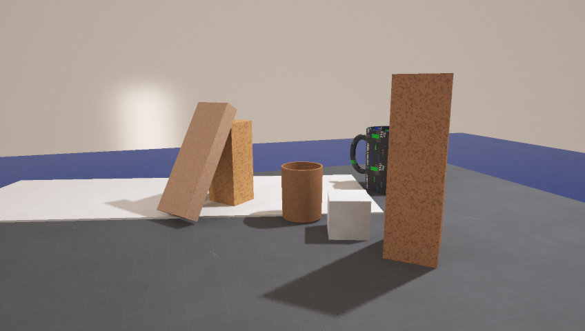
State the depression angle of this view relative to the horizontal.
Roughly 12°.

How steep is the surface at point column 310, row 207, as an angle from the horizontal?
Roughly 89°.

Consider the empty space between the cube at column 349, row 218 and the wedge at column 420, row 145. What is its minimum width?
Roughly 23 millimetres.

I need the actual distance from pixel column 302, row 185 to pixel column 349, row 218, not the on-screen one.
Roughly 77 millimetres.

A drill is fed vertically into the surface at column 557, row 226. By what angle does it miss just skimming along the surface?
Roughly 90°.

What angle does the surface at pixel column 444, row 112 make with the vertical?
Roughly 0°.

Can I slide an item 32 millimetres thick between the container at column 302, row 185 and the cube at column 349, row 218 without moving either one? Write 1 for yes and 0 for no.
0

